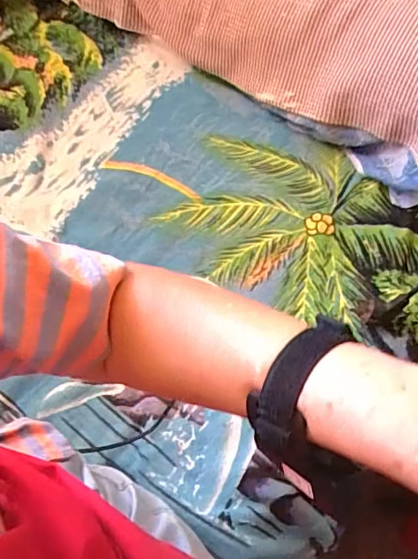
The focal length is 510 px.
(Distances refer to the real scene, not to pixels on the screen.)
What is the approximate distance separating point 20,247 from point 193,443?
38.8 centimetres

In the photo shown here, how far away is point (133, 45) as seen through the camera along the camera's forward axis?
0.813 metres

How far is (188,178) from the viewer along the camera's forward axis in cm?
74.0

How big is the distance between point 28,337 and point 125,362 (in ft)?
0.204

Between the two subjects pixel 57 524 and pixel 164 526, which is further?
pixel 164 526

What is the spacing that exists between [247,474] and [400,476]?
379mm

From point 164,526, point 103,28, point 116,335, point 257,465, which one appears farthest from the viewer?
point 103,28

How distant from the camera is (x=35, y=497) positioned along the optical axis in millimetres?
397

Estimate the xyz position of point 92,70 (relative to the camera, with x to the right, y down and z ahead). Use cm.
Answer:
(-17.5, -31.5, 81.6)

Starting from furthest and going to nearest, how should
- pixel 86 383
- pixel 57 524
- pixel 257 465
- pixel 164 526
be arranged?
pixel 86 383, pixel 257 465, pixel 164 526, pixel 57 524

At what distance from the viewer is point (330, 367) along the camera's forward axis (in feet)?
0.787

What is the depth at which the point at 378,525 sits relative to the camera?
923mm

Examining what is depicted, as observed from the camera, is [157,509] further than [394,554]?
No

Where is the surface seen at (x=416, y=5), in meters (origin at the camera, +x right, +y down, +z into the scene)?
(0.254, -0.333, 0.629)

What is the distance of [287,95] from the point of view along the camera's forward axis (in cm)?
71.7

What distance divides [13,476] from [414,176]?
55.4cm

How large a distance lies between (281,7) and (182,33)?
157 millimetres

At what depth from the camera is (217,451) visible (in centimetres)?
58.1

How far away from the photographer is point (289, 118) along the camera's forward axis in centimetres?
72.6

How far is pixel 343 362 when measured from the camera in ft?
0.786

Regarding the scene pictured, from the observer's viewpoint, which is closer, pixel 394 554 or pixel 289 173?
pixel 289 173

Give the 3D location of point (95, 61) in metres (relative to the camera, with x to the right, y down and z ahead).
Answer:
(-0.169, -0.329, 0.818)

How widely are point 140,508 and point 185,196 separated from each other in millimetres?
415
